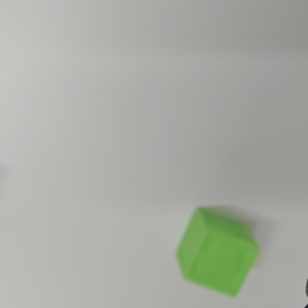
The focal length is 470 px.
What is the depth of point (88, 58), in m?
0.429
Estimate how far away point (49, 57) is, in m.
0.427
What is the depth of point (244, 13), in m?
0.424
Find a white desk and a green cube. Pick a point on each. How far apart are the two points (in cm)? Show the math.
White desk: pixel (130, 56), depth ≈ 43.0 cm
Green cube: pixel (218, 251), depth ≈ 42.9 cm
Gap across the image ≈ 19.5 cm
Depth gap = 43.0 - 42.9 = 0.1 cm
Total distance = √(gap across the image² + depth gap²) = √(19.5² + 0.1²) = 19.5 cm
